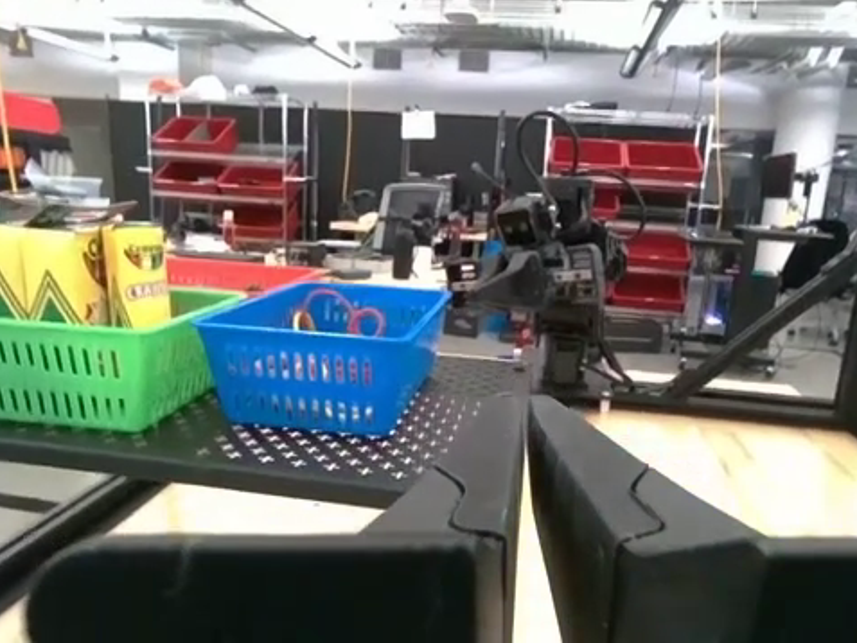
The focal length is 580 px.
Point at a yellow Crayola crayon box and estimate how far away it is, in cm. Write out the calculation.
Pixel: (135, 239)
Opposite edges: (108, 277), (165, 272)
Size in the image = √((165 - 108)² + (277 - 272)²) = 57 px
Physical size ≈ 2.9 cm
Depth = focal length × physical size / size in the image = 580 × 2.9 / 57 = 29.5 cm
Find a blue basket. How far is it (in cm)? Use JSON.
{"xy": [327, 379], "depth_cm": 29.0}
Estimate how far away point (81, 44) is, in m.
4.500
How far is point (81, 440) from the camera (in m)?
0.279
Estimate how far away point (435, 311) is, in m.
0.350
